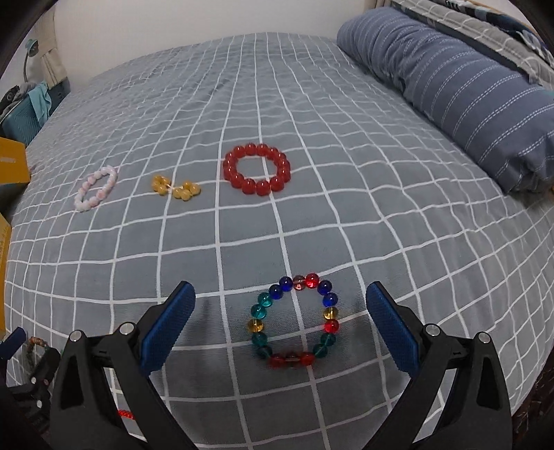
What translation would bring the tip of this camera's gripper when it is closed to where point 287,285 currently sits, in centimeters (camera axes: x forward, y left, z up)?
(1.3, -0.2, -0.4)

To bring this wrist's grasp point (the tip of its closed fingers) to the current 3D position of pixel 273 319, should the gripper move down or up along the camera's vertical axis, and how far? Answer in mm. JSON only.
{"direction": "down", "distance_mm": 25}

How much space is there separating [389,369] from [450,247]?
13.2 cm

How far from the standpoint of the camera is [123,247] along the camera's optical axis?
150mm

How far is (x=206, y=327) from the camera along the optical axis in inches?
4.90

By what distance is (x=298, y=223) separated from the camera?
0.569ft

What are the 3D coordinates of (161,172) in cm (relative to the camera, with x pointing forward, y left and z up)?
(20.7, 13.6, 6.0)

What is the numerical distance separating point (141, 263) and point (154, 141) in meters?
0.203

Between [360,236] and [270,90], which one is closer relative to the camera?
[360,236]

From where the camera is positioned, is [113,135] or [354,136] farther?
[113,135]

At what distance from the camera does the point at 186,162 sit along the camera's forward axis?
217mm

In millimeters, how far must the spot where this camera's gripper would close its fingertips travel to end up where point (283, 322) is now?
28

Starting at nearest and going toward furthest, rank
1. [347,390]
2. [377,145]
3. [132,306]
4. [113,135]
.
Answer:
[347,390] → [132,306] → [377,145] → [113,135]

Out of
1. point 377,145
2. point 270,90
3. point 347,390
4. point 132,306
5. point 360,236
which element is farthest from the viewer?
point 270,90

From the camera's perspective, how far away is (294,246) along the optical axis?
6.37 inches

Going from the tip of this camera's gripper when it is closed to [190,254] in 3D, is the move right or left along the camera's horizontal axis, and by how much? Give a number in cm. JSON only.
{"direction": "left", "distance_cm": 7.2}

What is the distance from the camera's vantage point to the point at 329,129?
271 millimetres

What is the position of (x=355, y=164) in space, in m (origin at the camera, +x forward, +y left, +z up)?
(0.223, -0.081, 0.069)

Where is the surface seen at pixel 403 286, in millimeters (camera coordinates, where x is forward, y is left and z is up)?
(144, -94, -47)

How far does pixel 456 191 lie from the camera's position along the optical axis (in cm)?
19.8

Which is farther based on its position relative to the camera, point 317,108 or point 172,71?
point 172,71

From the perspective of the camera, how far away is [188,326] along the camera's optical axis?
12.3cm

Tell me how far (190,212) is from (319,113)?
259 millimetres

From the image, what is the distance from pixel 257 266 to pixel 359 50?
0.783 metres

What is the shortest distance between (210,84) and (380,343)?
56.5 cm

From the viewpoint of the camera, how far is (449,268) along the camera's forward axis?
15.2 centimetres
